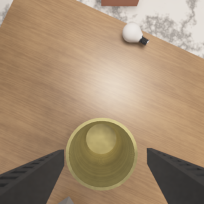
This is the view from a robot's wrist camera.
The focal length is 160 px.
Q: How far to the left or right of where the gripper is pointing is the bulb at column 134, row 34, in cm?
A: About 4.0 cm to the right, I think.
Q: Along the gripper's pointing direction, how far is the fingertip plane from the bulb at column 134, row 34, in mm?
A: Roughly 86 mm.
